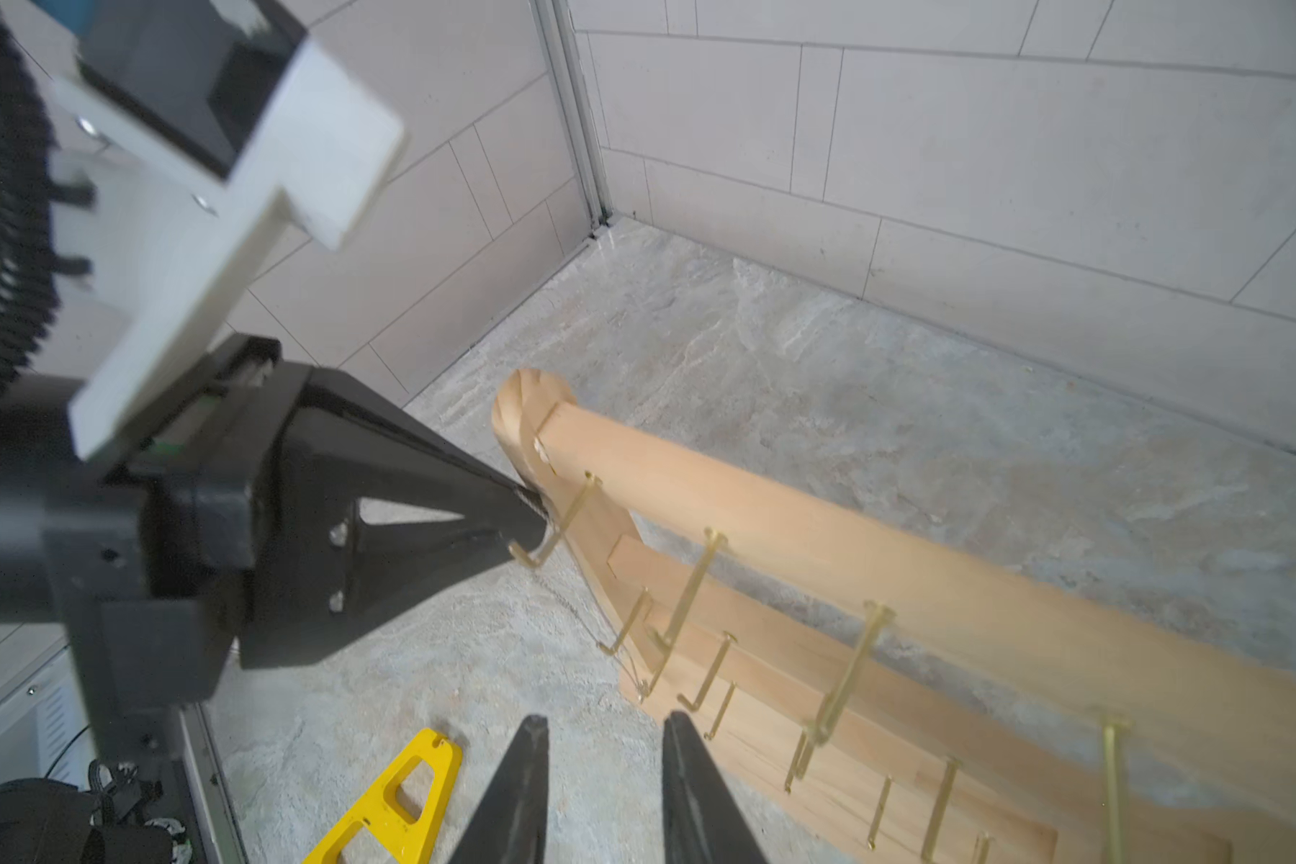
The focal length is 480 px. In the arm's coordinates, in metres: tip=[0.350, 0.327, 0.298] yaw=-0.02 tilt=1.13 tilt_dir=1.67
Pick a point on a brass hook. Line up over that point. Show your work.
Brass hook: at (592, 484)
Spot straight below the gripper: (710, 821)
Offset right in the picture ~ -0.007 m
Offset up in the picture ~ 0.065 m
Picture right, in the arm's axes = (cos(yaw), sin(yaw)) = (cos(-0.02), sin(-0.02)) = (1.000, -0.020)
Picture up, in the arm's axes = (-sin(yaw), cos(yaw)) = (0.020, 1.000)
Move = offset right * picture right + offset up * picture up = -0.007 * (1.000, -0.020) + 0.065 * (0.020, 1.000) = (-0.006, 0.065) m
Goal = tip + move = (0.350, 0.327) + (-0.006, 0.065) = (0.344, 0.392) m
Length of the move = sqrt((-0.006)**2 + 0.065**2) = 0.065 m
Lined up before moving (within 0.02 m)? 0.065 >= 0.02, so no
